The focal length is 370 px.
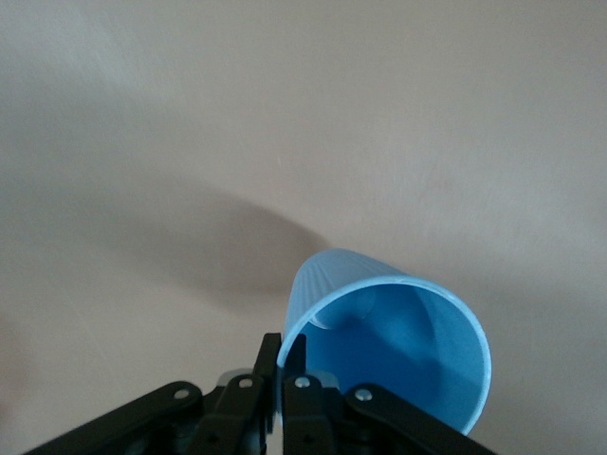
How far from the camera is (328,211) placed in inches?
10.60

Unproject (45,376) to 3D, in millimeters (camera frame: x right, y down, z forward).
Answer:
(-199, 111, 279)

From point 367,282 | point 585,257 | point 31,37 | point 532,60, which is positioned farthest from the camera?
point 585,257

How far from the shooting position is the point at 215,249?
0.882 feet

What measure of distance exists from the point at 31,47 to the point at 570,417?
0.50m

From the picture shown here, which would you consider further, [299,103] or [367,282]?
[299,103]

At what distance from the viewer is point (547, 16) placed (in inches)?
9.92

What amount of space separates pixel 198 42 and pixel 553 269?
312 mm

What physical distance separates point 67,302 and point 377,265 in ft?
0.76

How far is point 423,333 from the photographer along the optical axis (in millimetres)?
182

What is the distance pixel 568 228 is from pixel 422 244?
11.6 cm

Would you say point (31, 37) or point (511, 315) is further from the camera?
point (511, 315)

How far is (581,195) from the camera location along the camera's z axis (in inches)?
10.96

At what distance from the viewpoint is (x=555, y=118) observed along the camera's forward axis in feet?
0.87

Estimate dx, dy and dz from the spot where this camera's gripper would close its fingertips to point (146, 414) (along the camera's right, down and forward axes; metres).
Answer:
(-0.034, -0.012, -0.064)

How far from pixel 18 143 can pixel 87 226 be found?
2.72 inches

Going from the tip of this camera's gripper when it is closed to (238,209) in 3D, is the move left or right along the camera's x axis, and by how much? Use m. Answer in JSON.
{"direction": "left", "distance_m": 0.038}

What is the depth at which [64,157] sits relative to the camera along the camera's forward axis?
9.82 inches

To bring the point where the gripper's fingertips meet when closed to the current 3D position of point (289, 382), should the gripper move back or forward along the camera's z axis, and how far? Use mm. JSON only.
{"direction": "back", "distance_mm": 46}

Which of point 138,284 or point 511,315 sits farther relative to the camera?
point 511,315

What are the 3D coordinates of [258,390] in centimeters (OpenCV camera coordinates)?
(-1.5, 4.9, 11.4)

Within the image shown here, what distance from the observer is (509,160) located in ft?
0.88

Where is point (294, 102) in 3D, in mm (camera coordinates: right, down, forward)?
(-8, -89, 253)

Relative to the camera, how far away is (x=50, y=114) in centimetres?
24.3

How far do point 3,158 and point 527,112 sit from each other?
36.8 centimetres

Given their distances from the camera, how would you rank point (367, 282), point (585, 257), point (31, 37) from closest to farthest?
point (367, 282), point (31, 37), point (585, 257)

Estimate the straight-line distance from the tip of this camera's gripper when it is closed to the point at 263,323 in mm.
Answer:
120
